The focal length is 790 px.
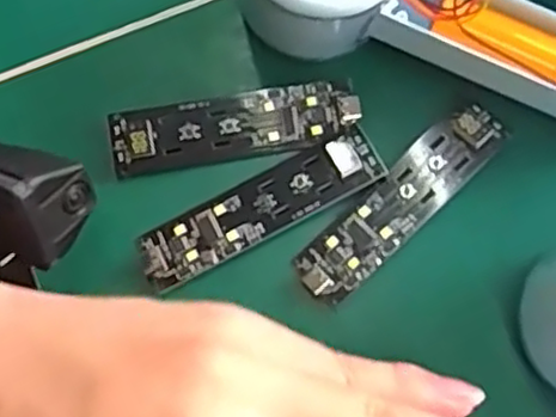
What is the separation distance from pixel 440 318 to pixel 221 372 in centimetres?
12.7

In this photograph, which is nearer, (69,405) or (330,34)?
(69,405)

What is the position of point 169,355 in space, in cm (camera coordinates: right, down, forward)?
(-2.6, 3.4, 18.9)

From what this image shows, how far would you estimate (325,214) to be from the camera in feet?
0.94

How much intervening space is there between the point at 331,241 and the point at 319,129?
4.2 cm

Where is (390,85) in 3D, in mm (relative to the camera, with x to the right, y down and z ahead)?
(42, -46, 295)

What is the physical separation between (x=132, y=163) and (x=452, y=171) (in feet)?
0.38

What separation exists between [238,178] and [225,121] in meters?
0.02

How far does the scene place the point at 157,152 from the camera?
29.2 centimetres

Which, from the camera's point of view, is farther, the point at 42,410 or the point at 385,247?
the point at 385,247

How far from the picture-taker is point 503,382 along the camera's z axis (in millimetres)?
283

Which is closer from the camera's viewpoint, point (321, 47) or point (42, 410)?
point (42, 410)

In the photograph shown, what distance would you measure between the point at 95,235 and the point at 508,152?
0.510 ft

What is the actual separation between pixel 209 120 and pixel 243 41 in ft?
0.12

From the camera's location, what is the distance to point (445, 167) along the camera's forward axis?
285mm

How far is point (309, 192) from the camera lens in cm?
28.5

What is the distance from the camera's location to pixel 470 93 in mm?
290

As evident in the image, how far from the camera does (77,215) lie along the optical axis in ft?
0.82

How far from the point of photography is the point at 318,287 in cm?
28.0

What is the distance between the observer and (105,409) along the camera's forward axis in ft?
0.59

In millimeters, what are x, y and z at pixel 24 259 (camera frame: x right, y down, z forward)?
(-78, 16, 246)
